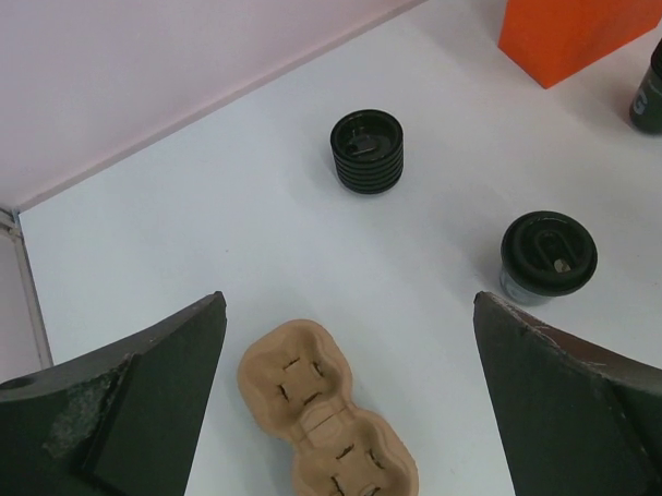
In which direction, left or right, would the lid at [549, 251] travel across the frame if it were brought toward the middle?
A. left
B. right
A
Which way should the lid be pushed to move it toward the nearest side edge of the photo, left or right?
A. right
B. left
A
